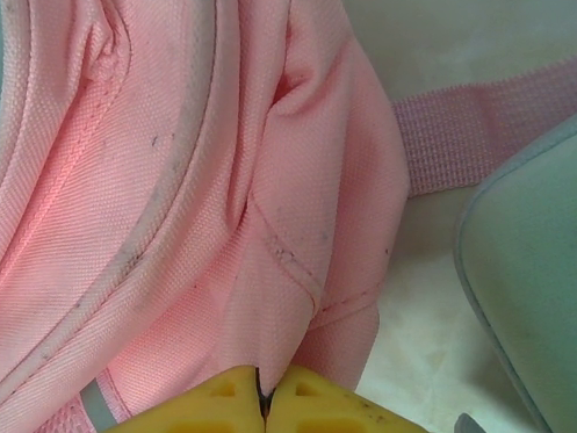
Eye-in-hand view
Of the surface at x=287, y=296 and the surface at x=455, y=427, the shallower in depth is the surface at x=287, y=296.
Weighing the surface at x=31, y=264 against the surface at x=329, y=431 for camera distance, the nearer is the surface at x=329, y=431.
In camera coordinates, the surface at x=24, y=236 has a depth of 0.118 meters.
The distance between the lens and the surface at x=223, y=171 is 0.094 meters.
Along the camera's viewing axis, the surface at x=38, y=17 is 0.098 meters out.
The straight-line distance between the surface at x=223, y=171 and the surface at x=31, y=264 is 0.064 meters.
